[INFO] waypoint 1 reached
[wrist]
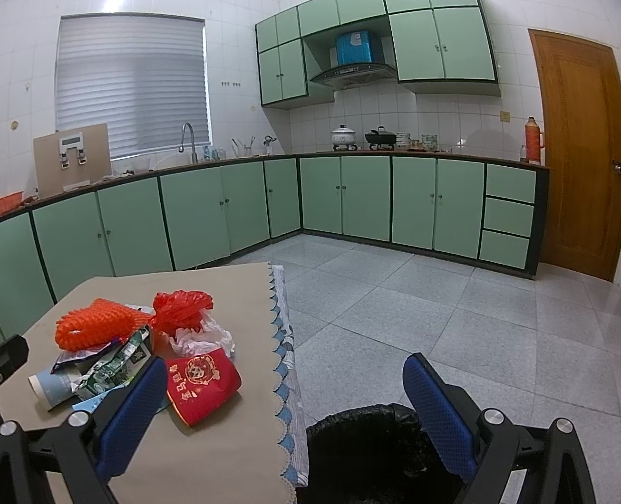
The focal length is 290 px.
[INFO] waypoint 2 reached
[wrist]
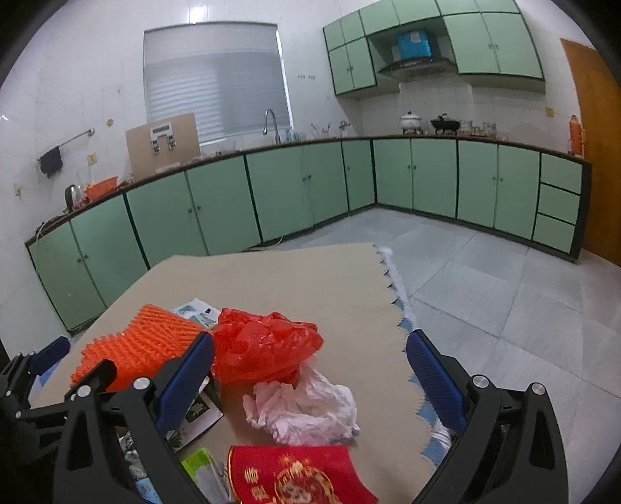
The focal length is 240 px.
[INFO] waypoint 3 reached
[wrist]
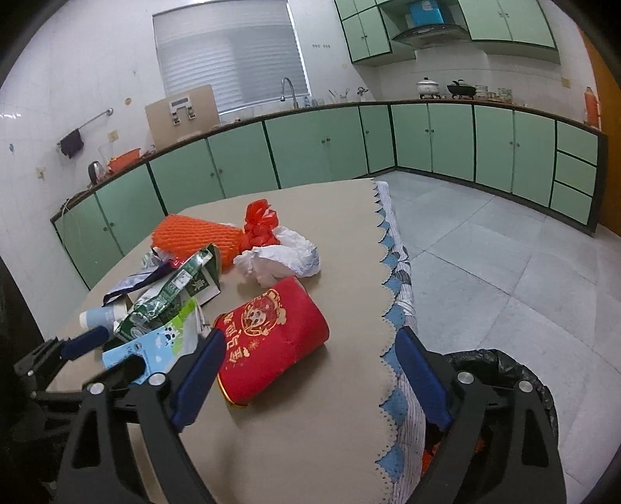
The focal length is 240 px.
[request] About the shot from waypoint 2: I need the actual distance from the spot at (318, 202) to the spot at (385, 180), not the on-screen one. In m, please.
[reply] 0.80 m
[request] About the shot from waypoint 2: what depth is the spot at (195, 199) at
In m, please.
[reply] 1.42 m
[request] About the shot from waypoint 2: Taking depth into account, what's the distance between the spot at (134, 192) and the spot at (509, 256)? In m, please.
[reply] 2.51 m
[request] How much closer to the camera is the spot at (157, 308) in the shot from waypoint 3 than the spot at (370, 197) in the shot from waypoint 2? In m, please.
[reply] 2.22 m
